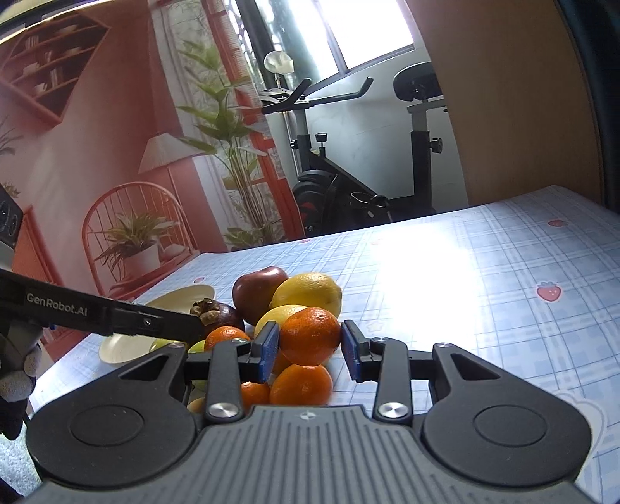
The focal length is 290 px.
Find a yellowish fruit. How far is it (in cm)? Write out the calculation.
Pixel: (309, 289)
Edges: (278, 287), (341, 296)
Span in pixels = sqrt((341 - 278)^2 + (296 - 287)^2) = 64 px
Real span ≈ 5.6 cm
Distance = focal length * real span / span in pixels = 290 * 5.6 / 64 = 25.4 cm
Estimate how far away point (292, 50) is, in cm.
150.2
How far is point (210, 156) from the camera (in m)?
1.036
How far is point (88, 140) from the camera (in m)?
0.732
